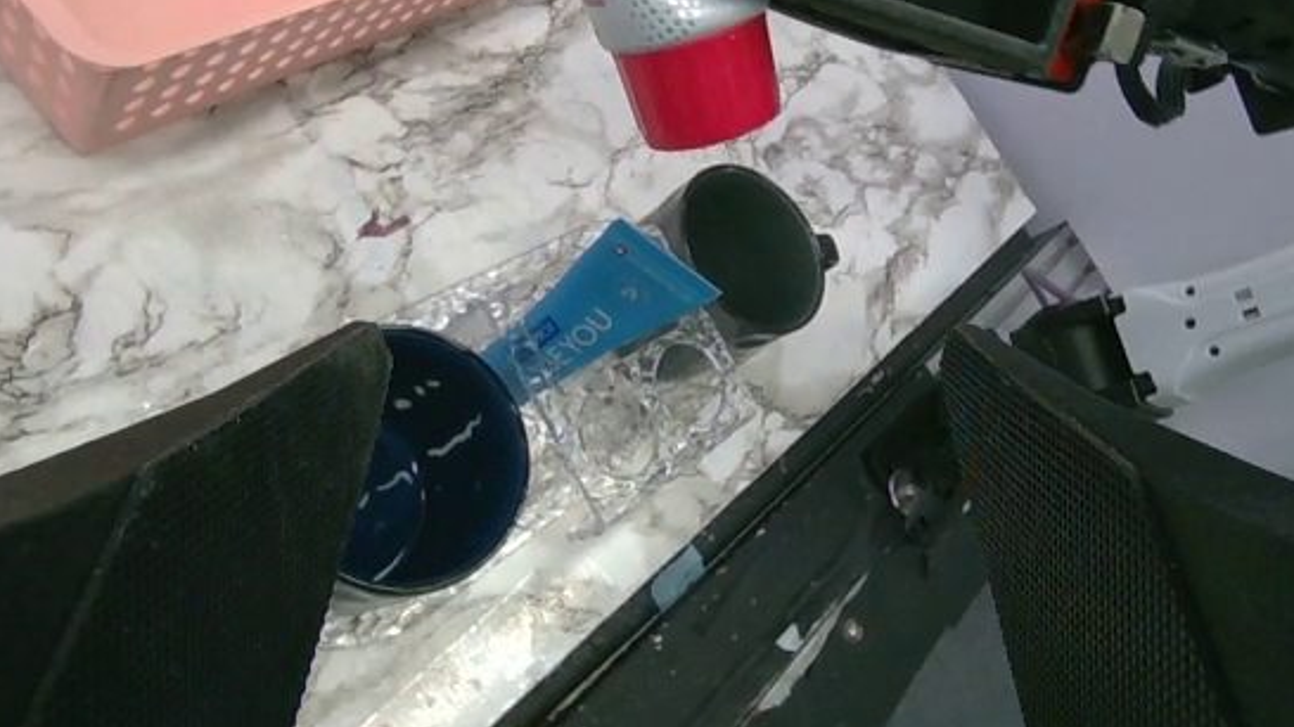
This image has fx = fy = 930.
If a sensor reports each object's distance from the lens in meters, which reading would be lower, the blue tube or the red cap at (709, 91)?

The red cap

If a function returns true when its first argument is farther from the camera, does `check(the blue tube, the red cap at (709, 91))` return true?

Yes

